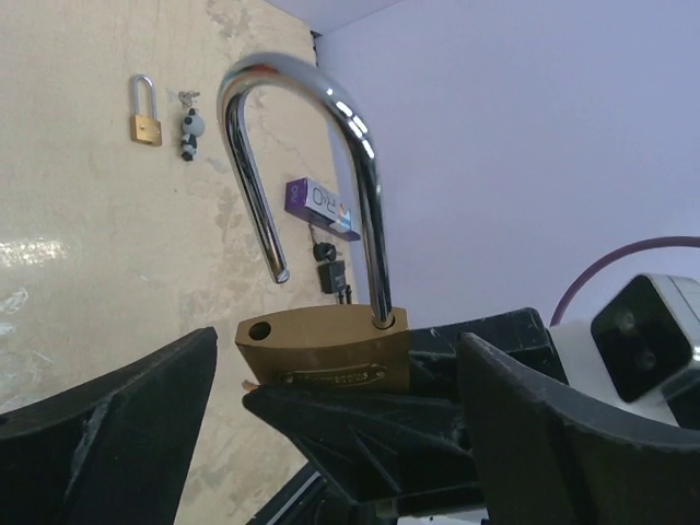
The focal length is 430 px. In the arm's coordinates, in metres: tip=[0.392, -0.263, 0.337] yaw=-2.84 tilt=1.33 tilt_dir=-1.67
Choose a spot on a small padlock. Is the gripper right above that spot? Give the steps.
Small padlock: at (144, 126)
Going straight down, the gripper lands at: (333, 336)
Gap right in the image ≈ 0.098 m, ignoring height (the point only appears left of the landing spot because of the viewpoint)
Gap up in the image ≈ 0.242 m
Image right, in the arm's axes = (cos(yaw), sin(yaw)) = (cos(-2.84), sin(-2.84)) = (-0.955, -0.297)
Image up, in the arm's axes = (-sin(yaw), cos(yaw)) = (0.297, -0.955)
Move = gap right × image right + gap up × image up = 0.098 × (-0.955, -0.297) + 0.242 × (0.297, -0.955) = (-0.022, -0.260) m
New position = tip + move = (0.392, -0.263) + (-0.022, -0.260) = (0.370, -0.523) m
Distance to move = √((-0.022)² + (-0.260)²) = 0.261 m
Lined up (within 0.02 m)? 0.261 ≥ 0.02, so no
